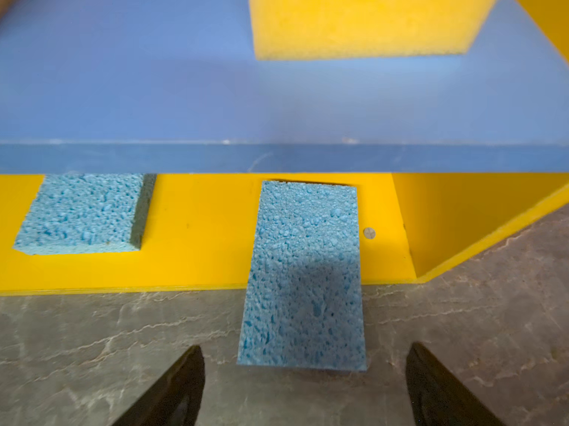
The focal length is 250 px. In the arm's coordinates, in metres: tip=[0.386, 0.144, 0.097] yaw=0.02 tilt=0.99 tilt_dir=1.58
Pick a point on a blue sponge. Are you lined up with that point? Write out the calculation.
Blue sponge: pixel (303, 271)
Spot straight below the gripper: (296, 365)
Error right in the image ≈ 0.004 m
Error up in the image ≈ 0.053 m
Image right, in the arm's axes = (cos(yaw), sin(yaw)) = (cos(0.02), sin(0.02)) = (1.000, 0.020)
Image up, in the arm's axes = (-sin(yaw), cos(yaw)) = (-0.020, 1.000)
Move = error right × image right + error up × image up = 0.004 × (1.000, 0.020) + 0.053 × (-0.020, 1.000) = (0.003, 0.053) m
New position = tip + move = (0.386, 0.144) + (0.003, 0.053) = (0.389, 0.197) m
Length of the move = √(0.003² + 0.053²) = 0.053 m
Lined up (within 0.02 m)? 0.053 ≥ 0.02, so no
